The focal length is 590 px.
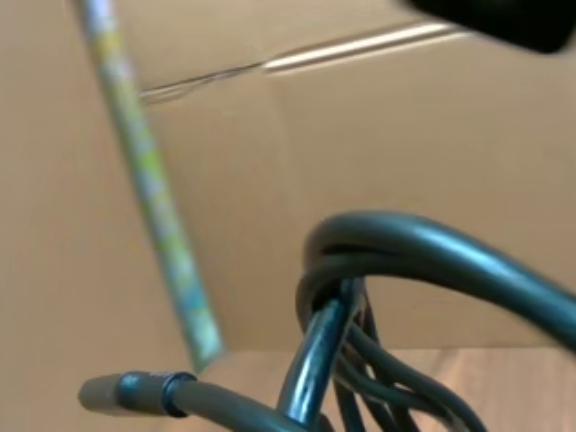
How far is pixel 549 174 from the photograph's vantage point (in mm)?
694

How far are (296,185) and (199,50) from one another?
223 mm

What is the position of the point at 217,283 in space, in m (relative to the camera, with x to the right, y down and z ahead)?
(-0.112, 0.108, 0.947)

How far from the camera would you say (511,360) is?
0.776 metres

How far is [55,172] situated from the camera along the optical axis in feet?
2.363

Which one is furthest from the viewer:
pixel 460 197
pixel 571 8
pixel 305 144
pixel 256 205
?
pixel 256 205

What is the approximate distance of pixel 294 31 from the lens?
2.438ft

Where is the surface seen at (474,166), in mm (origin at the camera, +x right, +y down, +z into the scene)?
(228, -60, 722)

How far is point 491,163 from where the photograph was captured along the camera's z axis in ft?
2.340

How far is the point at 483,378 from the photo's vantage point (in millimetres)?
759

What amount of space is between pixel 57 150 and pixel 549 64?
581mm

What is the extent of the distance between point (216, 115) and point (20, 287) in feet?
1.115

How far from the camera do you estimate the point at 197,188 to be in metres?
0.890

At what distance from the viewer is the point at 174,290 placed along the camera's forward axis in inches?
35.78

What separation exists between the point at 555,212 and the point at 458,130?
15.3 centimetres

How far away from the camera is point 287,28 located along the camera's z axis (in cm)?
74.5

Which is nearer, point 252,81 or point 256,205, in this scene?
point 252,81

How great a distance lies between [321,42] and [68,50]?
320 millimetres

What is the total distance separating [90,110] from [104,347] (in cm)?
30.9

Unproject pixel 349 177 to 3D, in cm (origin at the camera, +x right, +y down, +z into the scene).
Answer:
(8.1, -5.0, 78.8)

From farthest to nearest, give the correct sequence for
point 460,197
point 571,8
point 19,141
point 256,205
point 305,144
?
point 256,205 → point 305,144 → point 460,197 → point 19,141 → point 571,8

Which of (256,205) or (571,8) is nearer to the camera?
(571,8)
